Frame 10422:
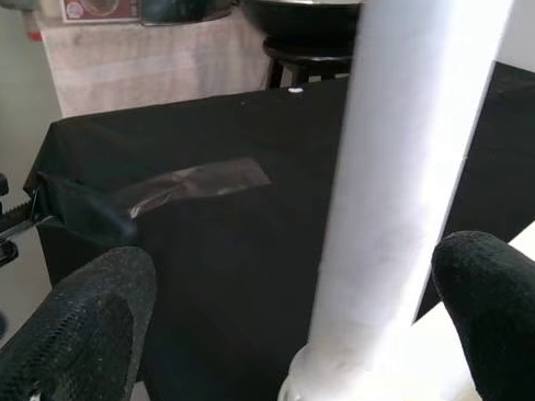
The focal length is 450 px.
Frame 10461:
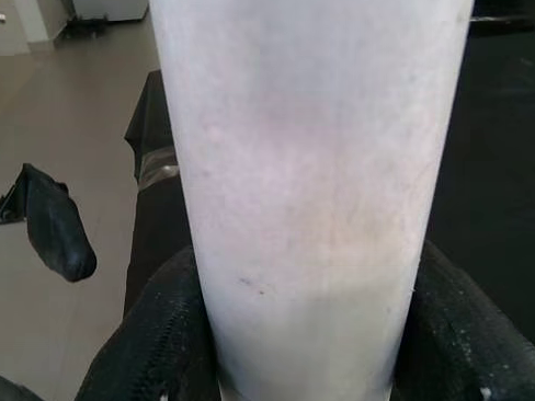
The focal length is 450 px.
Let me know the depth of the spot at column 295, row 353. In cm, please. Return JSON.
{"result_cm": 6.4}
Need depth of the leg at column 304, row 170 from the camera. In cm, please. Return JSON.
{"result_cm": 5.2}
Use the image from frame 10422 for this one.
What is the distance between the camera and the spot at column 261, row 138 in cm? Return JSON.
{"result_cm": 51.8}
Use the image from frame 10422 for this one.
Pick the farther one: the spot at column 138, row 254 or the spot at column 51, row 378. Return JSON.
{"result": "spot at column 138, row 254"}
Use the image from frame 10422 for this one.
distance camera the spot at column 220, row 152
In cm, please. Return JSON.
{"result_cm": 48.0}
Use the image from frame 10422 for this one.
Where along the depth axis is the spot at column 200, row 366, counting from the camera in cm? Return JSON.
{"result_cm": 24.6}
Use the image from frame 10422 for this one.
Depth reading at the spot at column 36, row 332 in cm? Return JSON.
{"result_cm": 6.5}
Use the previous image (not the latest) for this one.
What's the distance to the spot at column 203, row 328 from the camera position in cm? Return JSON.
{"result_cm": 26.8}
